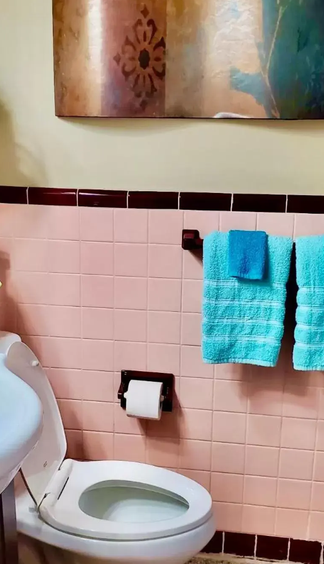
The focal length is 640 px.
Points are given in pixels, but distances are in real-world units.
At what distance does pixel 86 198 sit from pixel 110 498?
2.98 ft

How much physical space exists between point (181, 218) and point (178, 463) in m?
0.82

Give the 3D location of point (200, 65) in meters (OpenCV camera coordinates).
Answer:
(0.11, -0.61, 1.80)

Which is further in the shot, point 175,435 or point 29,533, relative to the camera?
point 175,435

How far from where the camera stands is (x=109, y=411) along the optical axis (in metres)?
2.10

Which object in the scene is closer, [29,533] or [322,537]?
[29,533]

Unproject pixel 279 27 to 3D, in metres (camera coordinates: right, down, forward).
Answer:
(0.32, -0.70, 1.75)

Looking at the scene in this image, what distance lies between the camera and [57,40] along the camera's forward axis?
1.83 metres

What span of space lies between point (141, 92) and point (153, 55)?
105mm

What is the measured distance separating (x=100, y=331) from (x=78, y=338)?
78 millimetres

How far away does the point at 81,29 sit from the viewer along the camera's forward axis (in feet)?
5.94

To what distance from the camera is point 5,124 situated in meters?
1.93

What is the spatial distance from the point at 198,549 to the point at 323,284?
0.79m

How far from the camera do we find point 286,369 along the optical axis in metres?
1.99

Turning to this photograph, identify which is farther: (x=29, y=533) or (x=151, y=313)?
(x=151, y=313)

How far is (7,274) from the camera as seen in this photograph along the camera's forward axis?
2044 mm

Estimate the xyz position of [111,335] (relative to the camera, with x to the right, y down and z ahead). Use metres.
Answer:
(-0.16, 0.17, 2.04)

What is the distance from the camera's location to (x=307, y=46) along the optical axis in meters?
1.76

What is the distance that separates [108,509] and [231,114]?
3.95 feet

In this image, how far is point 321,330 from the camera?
6.03 ft

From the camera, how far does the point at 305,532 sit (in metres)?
2.13
